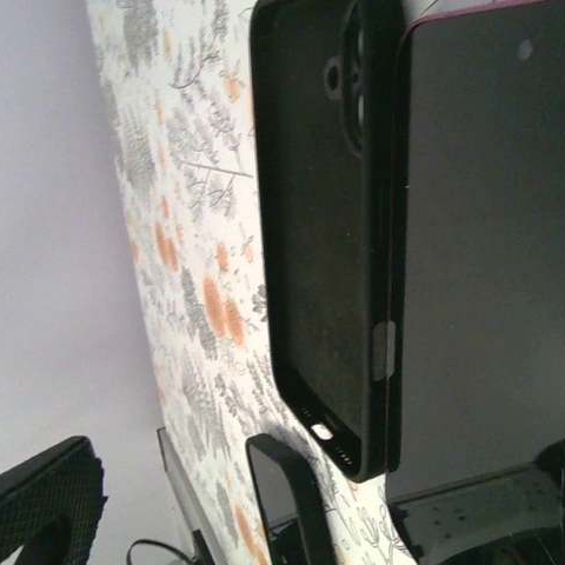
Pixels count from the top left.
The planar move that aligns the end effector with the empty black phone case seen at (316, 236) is 1.5cm to the left and 1.4cm up.
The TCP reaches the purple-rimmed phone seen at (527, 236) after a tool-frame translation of 3.0cm to the right, 4.1cm up and 1.5cm forward.
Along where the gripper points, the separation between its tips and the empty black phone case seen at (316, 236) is 9.1cm.
